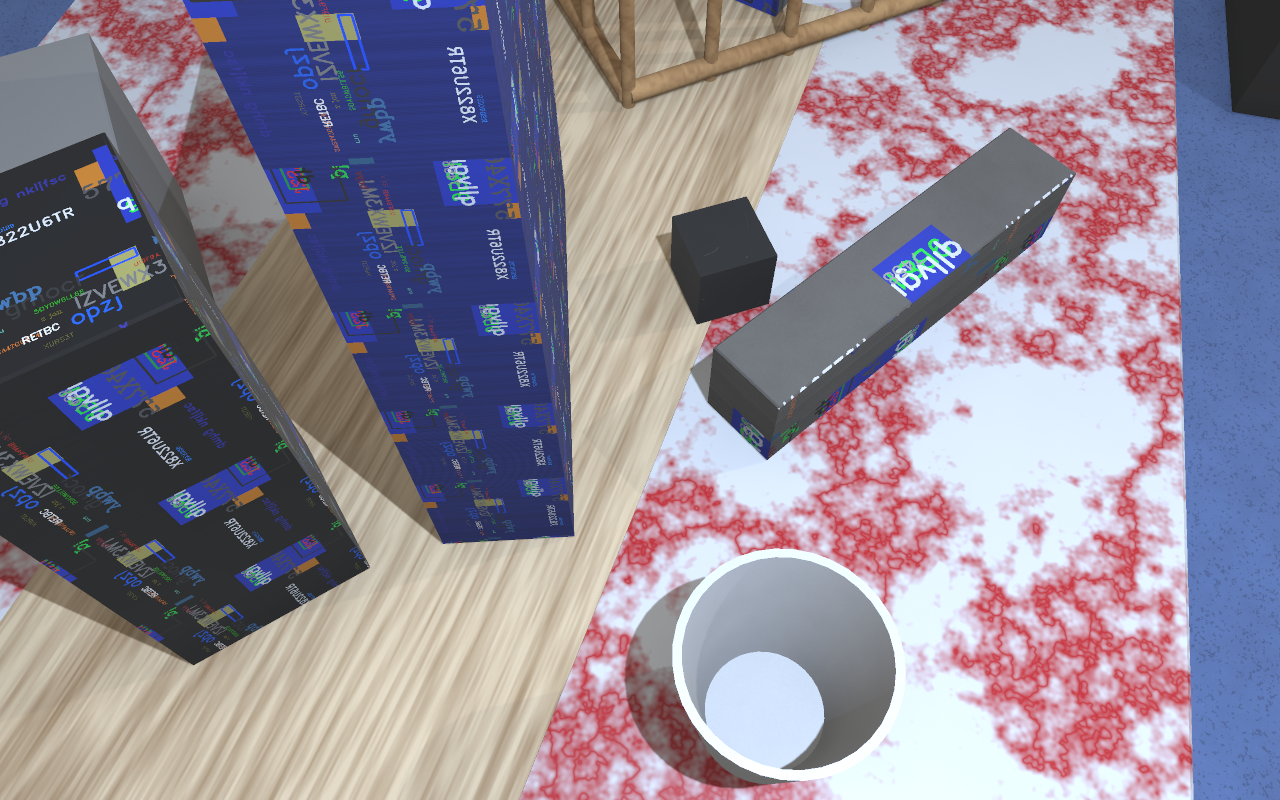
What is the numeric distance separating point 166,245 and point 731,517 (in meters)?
0.24

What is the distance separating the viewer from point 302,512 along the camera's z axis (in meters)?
0.34

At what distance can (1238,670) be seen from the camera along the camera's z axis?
98.3 cm

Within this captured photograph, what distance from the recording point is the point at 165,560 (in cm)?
31.8

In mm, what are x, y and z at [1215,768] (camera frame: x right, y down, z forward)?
(548, 351, 937)

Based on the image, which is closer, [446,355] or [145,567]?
[446,355]

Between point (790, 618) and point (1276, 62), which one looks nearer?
point (790, 618)

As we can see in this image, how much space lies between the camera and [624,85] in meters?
0.52

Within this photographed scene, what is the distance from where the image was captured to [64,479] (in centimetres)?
26.4

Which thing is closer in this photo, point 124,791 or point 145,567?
point 145,567

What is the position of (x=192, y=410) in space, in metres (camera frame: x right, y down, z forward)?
(-0.124, 0.003, 0.271)

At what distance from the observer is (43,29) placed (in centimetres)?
147.2

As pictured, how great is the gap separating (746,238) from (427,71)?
0.26 metres

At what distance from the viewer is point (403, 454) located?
0.34 meters

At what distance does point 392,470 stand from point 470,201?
0.721ft

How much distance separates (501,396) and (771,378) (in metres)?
0.13

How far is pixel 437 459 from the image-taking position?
1.115ft

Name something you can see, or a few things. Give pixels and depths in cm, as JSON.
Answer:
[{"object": "cube", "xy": [722, 259], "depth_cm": 43.4}]
